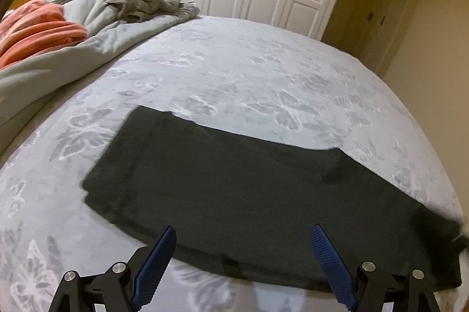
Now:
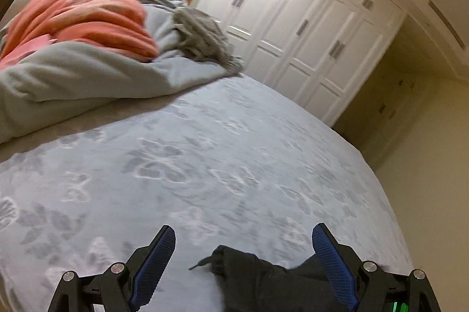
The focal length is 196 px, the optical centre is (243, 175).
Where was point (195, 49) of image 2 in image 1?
[136, 11]
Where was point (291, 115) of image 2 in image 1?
[263, 34]
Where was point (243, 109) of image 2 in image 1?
[199, 42]
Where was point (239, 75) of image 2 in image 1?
[198, 17]
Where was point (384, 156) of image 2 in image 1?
[386, 63]
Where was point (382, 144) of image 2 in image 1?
[380, 51]
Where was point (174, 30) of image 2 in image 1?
[108, 5]
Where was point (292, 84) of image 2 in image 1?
[262, 10]
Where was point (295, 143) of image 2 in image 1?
[269, 56]
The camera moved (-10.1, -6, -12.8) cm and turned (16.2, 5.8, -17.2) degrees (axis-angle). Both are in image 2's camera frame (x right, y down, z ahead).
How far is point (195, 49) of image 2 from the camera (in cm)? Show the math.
Same point in image 1: (136, 11)
Lens distortion: too large to triangulate
Depth by eye ≈ 96.6 cm
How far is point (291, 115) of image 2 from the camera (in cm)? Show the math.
Same point in image 1: (263, 34)
Lens distortion: too large to triangulate
Depth by eye ≈ 116.4 cm
